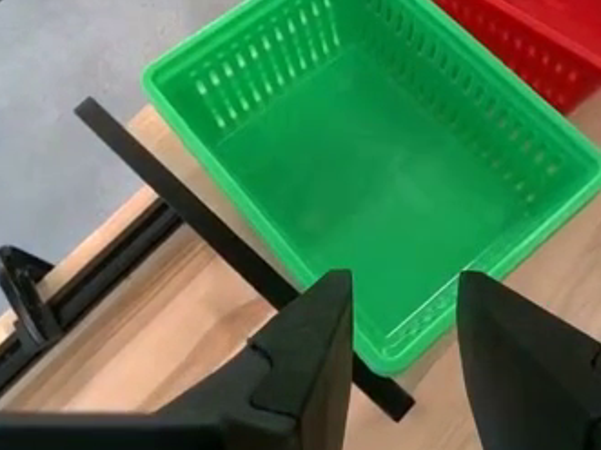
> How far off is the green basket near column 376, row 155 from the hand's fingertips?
Approx. 18cm.
